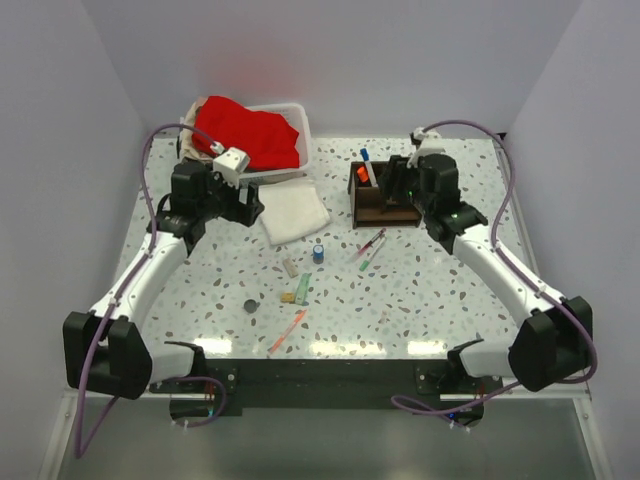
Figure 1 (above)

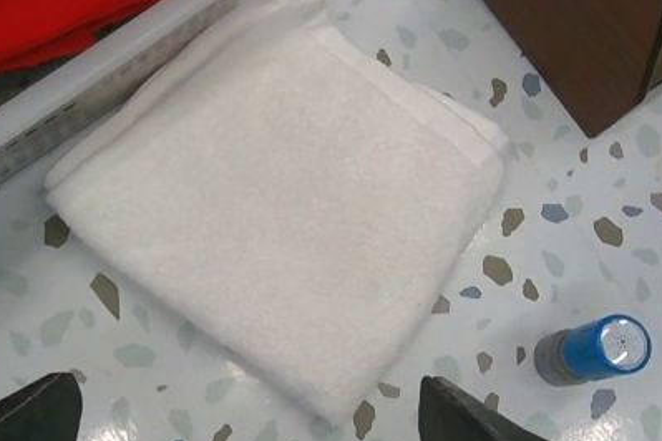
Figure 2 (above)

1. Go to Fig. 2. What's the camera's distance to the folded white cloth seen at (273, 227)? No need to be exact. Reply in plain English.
Approximately 322 mm.
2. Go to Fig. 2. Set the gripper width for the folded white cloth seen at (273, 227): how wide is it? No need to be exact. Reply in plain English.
About 184 mm.
